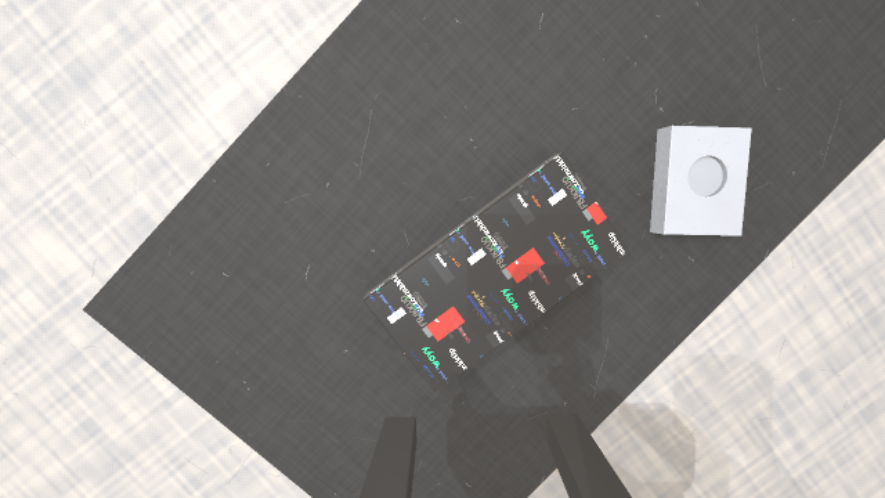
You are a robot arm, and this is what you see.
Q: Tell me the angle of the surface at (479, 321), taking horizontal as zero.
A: Around 0°.
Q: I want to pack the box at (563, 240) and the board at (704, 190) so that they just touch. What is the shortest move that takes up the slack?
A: Around 0.023 m.
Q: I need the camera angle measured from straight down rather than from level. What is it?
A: Around 7°.
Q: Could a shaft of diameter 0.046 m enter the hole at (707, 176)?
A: No.
